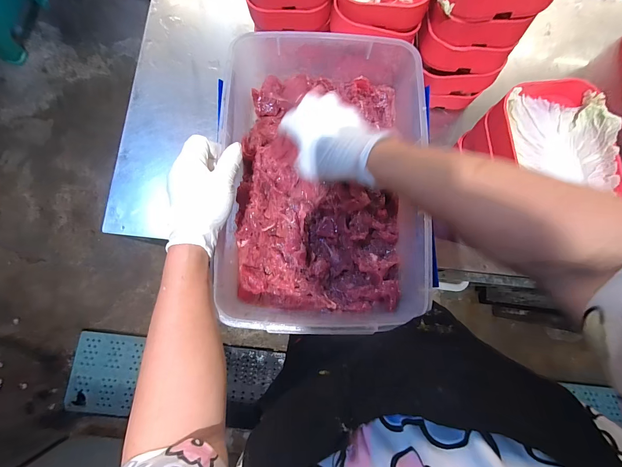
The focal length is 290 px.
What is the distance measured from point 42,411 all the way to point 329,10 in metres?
1.61

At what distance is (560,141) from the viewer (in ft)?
1.14

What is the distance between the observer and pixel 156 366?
259mm

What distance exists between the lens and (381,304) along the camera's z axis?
393mm

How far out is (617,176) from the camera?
1.093 feet

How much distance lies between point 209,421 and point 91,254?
1273mm

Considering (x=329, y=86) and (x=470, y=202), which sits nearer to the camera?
(x=470, y=202)

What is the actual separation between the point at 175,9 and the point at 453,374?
2.189 feet

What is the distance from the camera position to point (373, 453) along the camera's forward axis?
17.5 cm

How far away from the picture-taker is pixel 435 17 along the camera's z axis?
368mm

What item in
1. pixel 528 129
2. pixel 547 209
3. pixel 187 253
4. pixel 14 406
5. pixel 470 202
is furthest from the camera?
pixel 14 406

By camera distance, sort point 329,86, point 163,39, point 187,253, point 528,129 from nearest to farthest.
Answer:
point 187,253, point 528,129, point 329,86, point 163,39

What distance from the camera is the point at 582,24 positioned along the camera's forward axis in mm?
543

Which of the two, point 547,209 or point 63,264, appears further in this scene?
point 63,264

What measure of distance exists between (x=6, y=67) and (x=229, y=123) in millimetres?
1681

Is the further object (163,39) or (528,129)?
(163,39)

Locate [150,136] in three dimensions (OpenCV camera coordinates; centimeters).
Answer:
(-26.1, -15.7, 46.5)

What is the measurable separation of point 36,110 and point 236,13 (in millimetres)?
1401

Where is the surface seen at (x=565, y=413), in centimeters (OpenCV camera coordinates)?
(15.2, 10.7, 17.0)

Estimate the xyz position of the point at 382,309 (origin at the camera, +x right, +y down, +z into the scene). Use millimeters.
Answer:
(98, 103, 390)

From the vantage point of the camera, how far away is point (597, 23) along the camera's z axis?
21.79 inches

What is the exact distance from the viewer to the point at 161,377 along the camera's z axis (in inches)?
10.05

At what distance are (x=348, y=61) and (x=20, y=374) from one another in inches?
63.85
